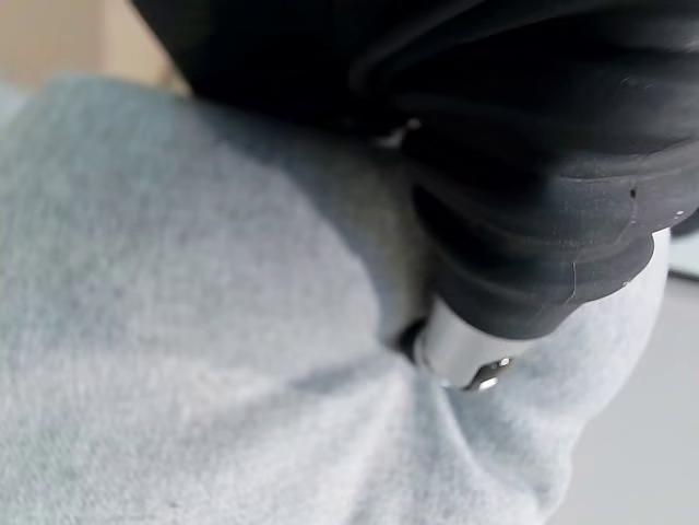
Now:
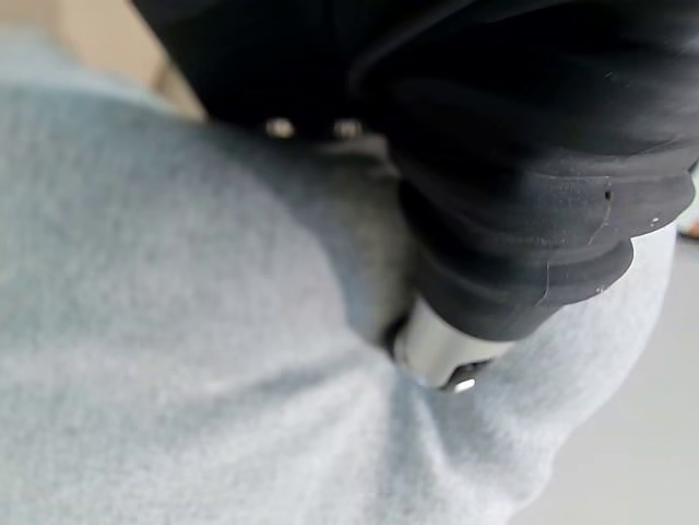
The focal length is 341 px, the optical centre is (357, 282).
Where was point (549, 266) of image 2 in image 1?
moved
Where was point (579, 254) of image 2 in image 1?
moved
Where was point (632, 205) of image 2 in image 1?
moved
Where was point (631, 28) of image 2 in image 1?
on the gripper
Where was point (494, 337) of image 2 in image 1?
on the gripper
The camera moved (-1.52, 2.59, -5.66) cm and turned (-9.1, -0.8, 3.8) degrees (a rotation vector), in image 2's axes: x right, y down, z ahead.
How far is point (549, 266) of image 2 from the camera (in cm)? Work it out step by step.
Same point in image 1: it moved, so can't triangulate
Estimated depth ~ 6.2 cm
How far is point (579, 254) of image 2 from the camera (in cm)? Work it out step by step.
Same point in image 1: it moved, so can't triangulate
Estimated depth ~ 6.3 cm
